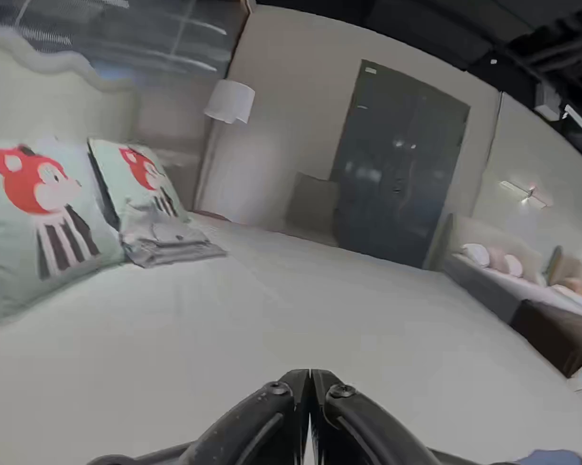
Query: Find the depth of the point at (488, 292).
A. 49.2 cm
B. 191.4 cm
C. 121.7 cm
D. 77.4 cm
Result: B. 191.4 cm
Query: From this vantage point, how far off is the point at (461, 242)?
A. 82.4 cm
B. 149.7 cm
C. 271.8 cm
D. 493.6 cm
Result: C. 271.8 cm
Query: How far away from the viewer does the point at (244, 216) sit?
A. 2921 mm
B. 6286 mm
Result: A. 2921 mm
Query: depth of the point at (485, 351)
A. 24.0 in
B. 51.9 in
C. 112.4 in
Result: A. 24.0 in
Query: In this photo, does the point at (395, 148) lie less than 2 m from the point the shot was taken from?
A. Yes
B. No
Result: B. No
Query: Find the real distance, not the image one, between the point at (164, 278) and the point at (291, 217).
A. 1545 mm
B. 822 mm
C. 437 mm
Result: A. 1545 mm
